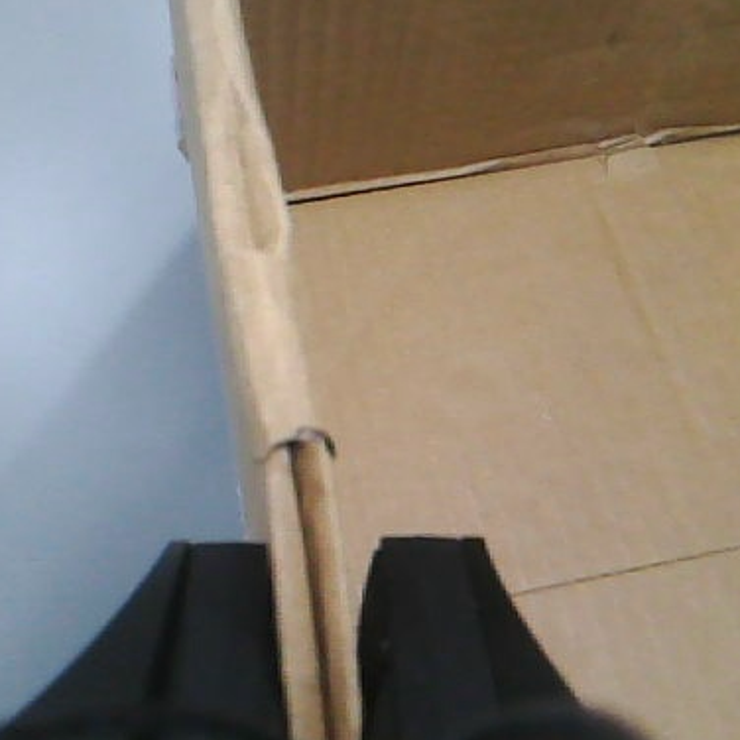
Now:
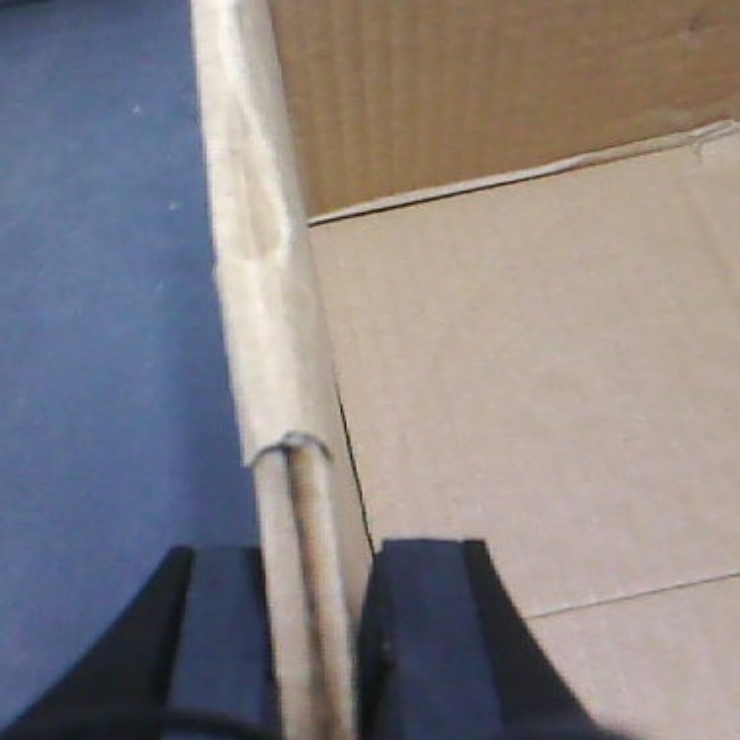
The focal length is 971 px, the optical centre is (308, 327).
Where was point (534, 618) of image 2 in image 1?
hidden
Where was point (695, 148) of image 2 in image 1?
[602, 159]
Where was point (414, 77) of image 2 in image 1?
[351, 77]
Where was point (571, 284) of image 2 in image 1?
[490, 291]
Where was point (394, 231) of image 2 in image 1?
[318, 228]
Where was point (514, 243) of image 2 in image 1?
[436, 247]
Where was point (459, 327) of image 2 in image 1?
[381, 329]
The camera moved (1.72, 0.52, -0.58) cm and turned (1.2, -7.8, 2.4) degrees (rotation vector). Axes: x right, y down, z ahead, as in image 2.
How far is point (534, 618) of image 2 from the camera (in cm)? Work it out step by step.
In image 1: hidden, so can't triangulate
Depth ≈ 26.4 cm
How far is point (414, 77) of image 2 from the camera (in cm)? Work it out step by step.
In image 1: (351, 77)
Lens distortion: small
With the camera's turn undone = (351, 77) rotated by (-1.2, 7.8, -2.4) degrees = (474, 91)
Parallax in x = 474 - 414 = 60 px
Pixels from centre = 474 - 308 = 166 px
Depth = (focal length · move right - pixels from centre · move ahead) / parallax = (971 · 1.72 - 166 · (-0.58)) / 60 = (1670.12 - (-96.28)) / 60 = 1766.4 / 60 = 29.4 cm
